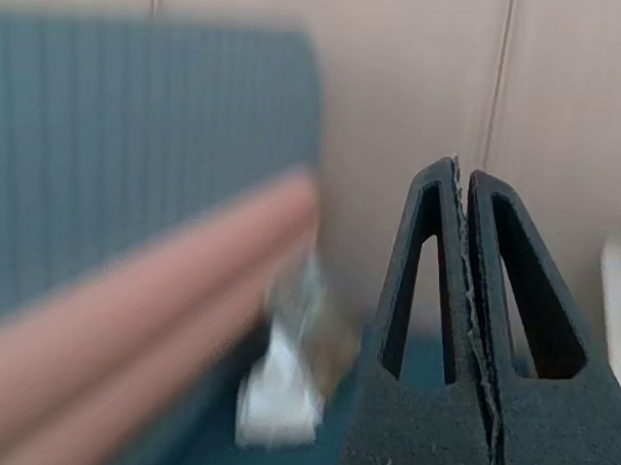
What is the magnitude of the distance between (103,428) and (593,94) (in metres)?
1.127

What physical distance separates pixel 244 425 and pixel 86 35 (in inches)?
26.74

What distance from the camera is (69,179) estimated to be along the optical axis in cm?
77.0

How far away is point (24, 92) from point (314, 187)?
80.1cm

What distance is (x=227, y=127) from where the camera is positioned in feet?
3.623

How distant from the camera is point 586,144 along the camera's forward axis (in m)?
1.385

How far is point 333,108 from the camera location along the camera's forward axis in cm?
152.6

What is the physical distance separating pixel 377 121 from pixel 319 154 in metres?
0.154

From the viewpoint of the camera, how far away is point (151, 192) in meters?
0.930

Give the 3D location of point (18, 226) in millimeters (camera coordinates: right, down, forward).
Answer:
(-290, -7, 713)

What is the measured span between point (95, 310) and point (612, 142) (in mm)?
1096

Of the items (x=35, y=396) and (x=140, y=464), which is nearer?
(x=35, y=396)

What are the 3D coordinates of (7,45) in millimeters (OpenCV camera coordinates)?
(-284, -179, 666)

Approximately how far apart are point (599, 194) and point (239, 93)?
82.4 cm

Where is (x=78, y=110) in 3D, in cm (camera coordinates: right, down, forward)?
(-25.2, -13.6, 76.8)

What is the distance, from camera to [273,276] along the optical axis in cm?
125.4

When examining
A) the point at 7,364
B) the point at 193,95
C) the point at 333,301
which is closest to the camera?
the point at 7,364

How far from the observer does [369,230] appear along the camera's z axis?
5.287ft

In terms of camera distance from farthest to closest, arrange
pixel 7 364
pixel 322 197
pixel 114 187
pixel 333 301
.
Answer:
pixel 322 197 → pixel 333 301 → pixel 114 187 → pixel 7 364

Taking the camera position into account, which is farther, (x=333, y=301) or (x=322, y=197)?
(x=322, y=197)

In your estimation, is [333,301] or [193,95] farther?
[333,301]

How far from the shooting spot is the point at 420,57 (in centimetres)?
143.1

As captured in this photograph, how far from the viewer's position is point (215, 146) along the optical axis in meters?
1.076
